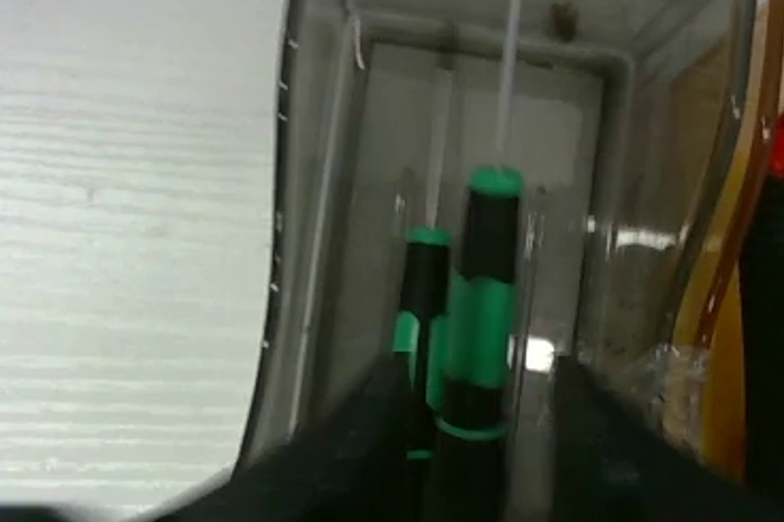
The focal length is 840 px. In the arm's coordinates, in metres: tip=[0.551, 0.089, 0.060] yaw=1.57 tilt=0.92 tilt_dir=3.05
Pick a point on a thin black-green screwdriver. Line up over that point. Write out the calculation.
Thin black-green screwdriver: pixel (465, 503)
Spot straight below the gripper: (477, 371)
Gap right in the image ≈ -0.002 m
Gap up in the image ≈ -0.024 m
Image right, in the arm's axes = (cos(yaw), sin(yaw)) = (cos(1.57), sin(1.57)) = (0.001, 1.000)
Image up, in the arm's axes = (-sin(yaw), cos(yaw)) = (-1.000, 0.001)
Move = gap right · image right + gap up · image up = -0.002 · (0.001, 1.000) + (-0.024) · (-1.000, 0.001) = (0.024, -0.002) m
Goal = tip + move = (0.551, 0.089) + (0.024, -0.002) = (0.575, 0.087) m
Distance to move = √(0.024² + (-0.002)²) = 0.024 m
Lined up already (within 0.02 m)? 0.024 ≥ 0.02, so no
